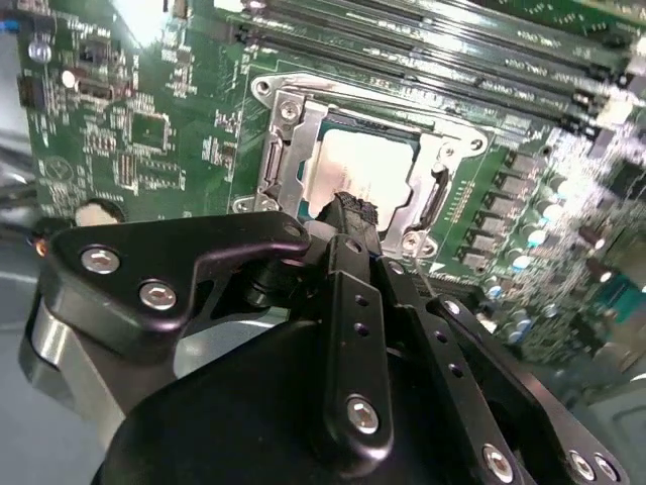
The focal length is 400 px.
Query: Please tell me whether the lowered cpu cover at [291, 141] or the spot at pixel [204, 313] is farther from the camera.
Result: the lowered cpu cover at [291, 141]
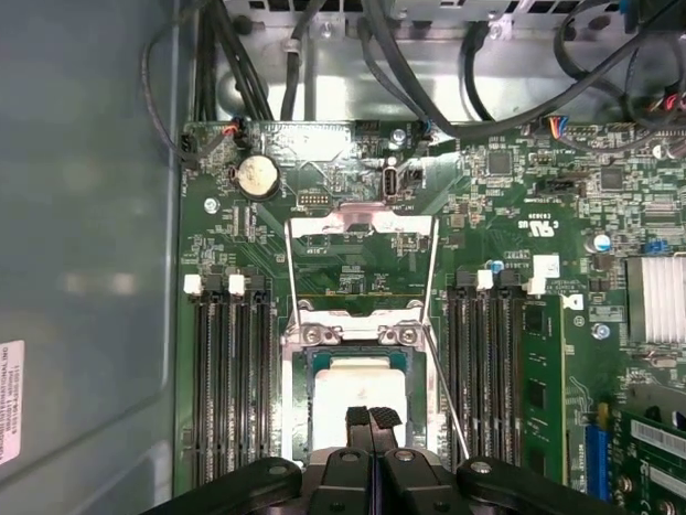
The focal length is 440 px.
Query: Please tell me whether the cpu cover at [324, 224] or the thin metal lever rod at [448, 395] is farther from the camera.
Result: the thin metal lever rod
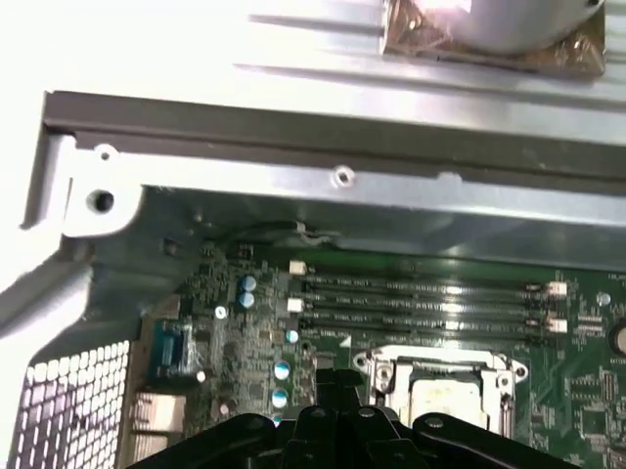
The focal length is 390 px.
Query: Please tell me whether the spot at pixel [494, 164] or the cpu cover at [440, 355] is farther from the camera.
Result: the cpu cover at [440, 355]
